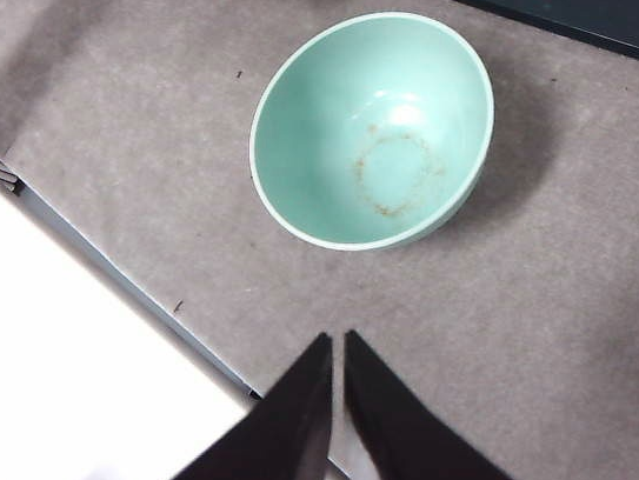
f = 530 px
<question>Depth check: which is nearer the camera, the surface at 167,114 or the surface at 390,181?</question>
<answer>the surface at 390,181</answer>
<question>Would you say the surface at 347,25 sits under 4.3 inches away from the camera?</question>
<answer>no</answer>
<question>does the camera sit more than 20 inches from the surface at 450,228</question>
<answer>no</answer>
<question>Let me know the depth of the surface at 441,65. Round it.</question>
<answer>10 inches</answer>
<question>Depth estimate for the surface at 158,219, please. Round it.</question>
<answer>14 inches</answer>
